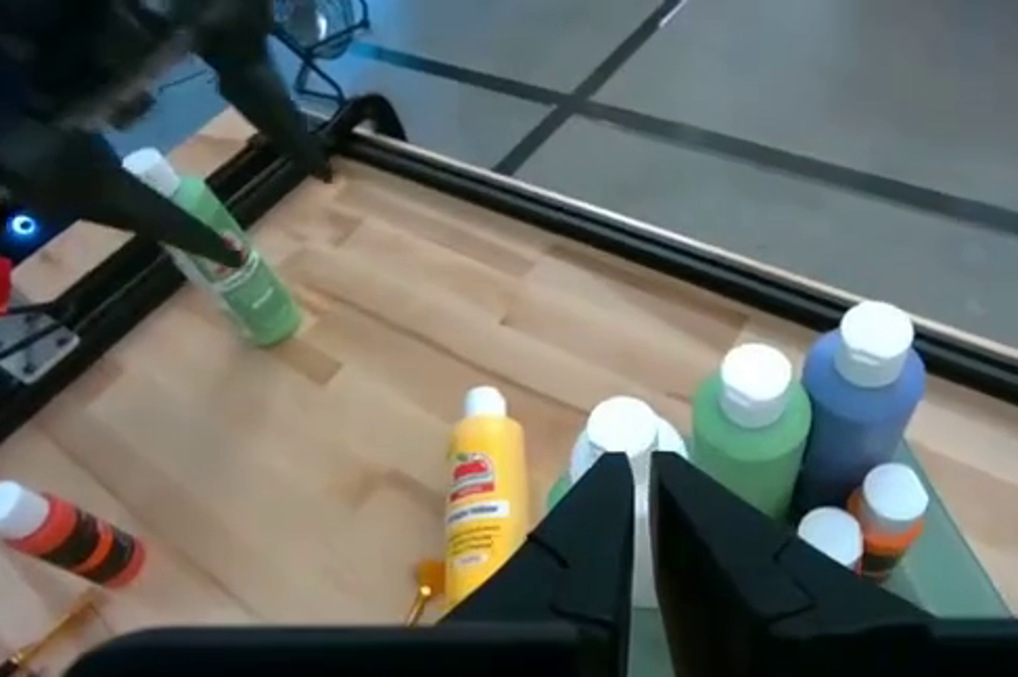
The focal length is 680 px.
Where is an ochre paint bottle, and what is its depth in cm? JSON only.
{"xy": [40, 523], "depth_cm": 37.9}
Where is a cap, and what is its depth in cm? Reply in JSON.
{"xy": [876, 324], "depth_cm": 26.7}
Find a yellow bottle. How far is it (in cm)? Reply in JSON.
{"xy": [488, 519], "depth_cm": 37.2}
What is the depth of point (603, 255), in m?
0.541
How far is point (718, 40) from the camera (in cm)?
220.8
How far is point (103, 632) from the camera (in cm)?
42.0
